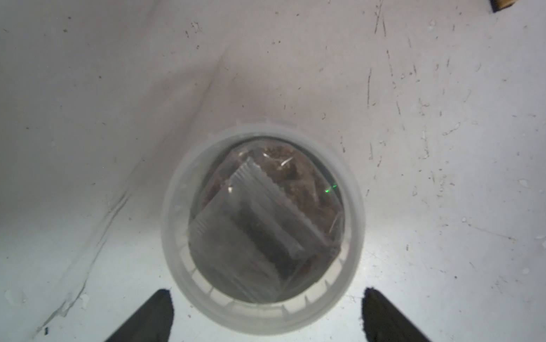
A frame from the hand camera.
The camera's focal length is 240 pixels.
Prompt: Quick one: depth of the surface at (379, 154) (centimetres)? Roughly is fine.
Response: 14 centimetres.

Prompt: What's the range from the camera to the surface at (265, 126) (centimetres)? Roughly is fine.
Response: 14 centimetres.

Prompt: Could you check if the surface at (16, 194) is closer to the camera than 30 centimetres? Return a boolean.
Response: True

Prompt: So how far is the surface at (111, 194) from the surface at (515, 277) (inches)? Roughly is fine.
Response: 10 inches.

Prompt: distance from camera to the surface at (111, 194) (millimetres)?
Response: 149 millimetres.

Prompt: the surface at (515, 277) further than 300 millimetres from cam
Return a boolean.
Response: False

